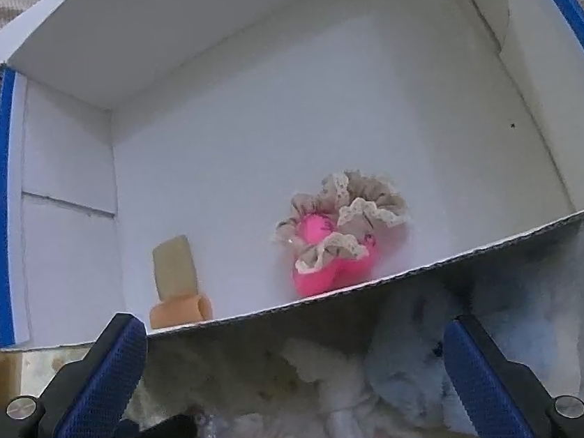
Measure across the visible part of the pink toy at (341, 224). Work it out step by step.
Physical size ≈ 5.9 cm
Endpoints: (325, 179), (363, 282)
Size in pixels = √((363 − 325)² + (282 − 179)²) = 110 px
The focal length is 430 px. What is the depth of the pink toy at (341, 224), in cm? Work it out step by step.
Depth = focal length × physical size ÷ size in pixels = 430 × 5.9 ÷ 110 = 23.1 cm
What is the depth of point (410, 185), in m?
0.240
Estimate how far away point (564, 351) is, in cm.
14.5
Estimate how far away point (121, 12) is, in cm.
26.8
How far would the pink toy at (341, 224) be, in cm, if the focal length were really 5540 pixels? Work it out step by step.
Depth = focal length × physical size ÷ size in pixels = 5540 × 5.9 ÷ 110 = 297.1 cm
